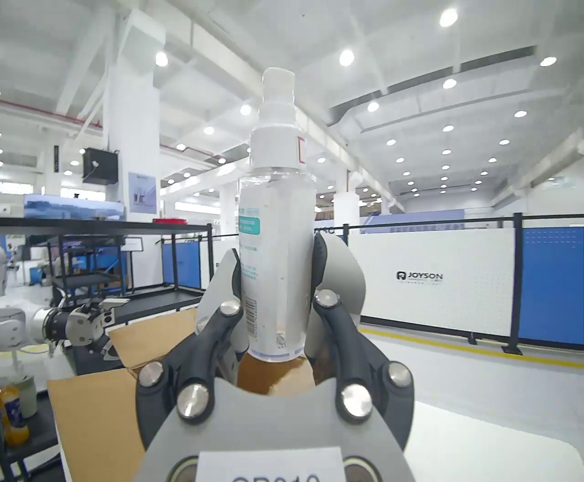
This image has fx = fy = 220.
Question: So which is further, the spot at pixel (190,325) or the spray bottle near (277,213)?
Answer: spot at pixel (190,325)

Question: How far is it from the spot at pixel (60,398) over to the spot at pixel (482,403)? [metres] No need to be exact. Digits only.
Answer: 1.92

Question: The spot at pixel (403,388) is it farther from camera than the spot at pixel (60,398)?
Answer: No

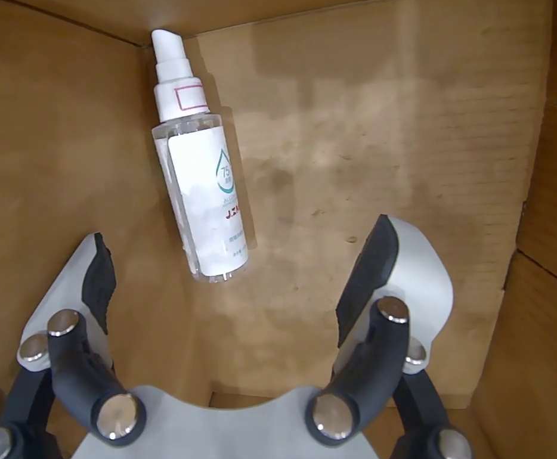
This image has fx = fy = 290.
Question: So which is further, the spot at pixel (246,374) or the box floor near (373,129)?
Answer: spot at pixel (246,374)

Question: How far is it from the spot at pixel (322,52) over to the spot at pixel (74,278)? [metres] No need to be exact. Digits only.
Answer: 0.16

Question: The spot at pixel (468,288) is it farther from camera than the spot at pixel (74,278)?
Answer: Yes

